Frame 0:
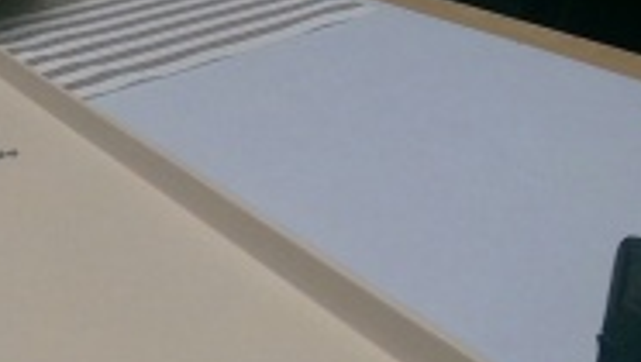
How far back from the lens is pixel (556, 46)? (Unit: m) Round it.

0.50 meters

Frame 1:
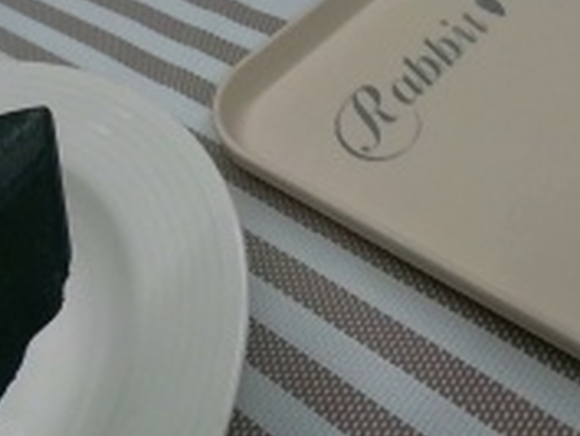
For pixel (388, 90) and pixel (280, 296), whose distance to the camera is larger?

pixel (388, 90)

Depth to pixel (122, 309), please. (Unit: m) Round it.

0.19 meters

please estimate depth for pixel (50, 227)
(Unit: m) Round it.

0.09 meters

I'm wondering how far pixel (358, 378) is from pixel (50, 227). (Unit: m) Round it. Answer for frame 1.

0.12 meters

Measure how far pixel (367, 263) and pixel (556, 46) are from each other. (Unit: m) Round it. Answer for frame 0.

0.28 meters

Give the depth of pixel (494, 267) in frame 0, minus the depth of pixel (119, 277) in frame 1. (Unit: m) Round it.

0.10 meters

